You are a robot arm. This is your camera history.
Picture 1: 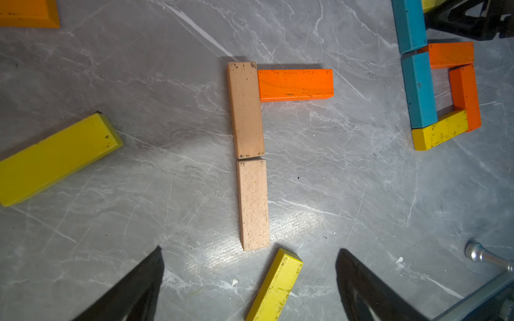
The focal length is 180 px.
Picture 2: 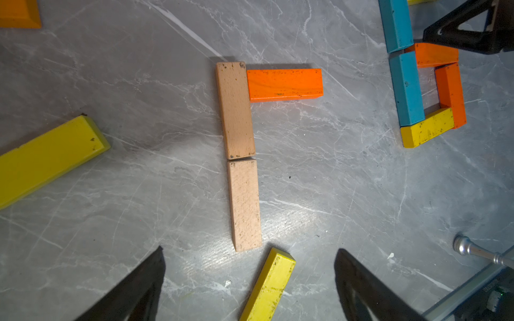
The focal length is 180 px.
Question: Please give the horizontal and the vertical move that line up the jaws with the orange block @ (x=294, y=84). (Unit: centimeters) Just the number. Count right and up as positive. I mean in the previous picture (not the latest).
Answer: (+5, +7)

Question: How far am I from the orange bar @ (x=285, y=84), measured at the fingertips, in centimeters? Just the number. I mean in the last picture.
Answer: 16

